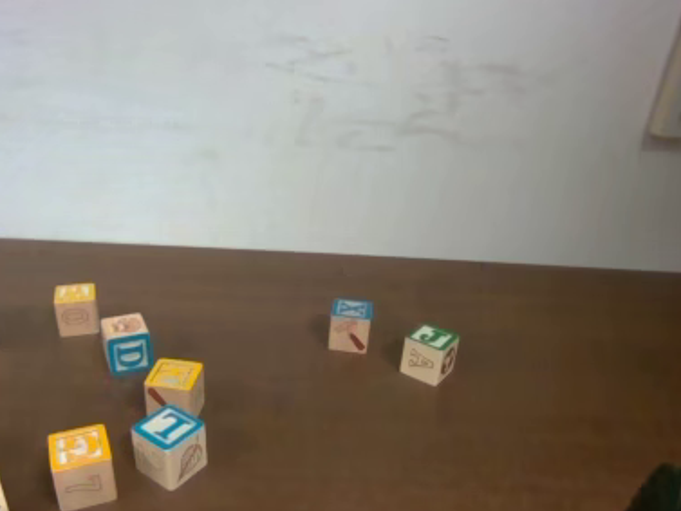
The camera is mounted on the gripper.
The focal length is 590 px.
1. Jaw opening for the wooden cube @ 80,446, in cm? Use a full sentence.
The wooden cube @ 80,446 has a width of 2.8cm.
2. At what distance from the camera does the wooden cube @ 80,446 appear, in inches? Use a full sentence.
The wooden cube @ 80,446 has a depth from the camera of 12.3in.
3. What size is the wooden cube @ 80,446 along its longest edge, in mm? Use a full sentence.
The physical length of the wooden cube @ 80,446 comes to roughly 40mm.
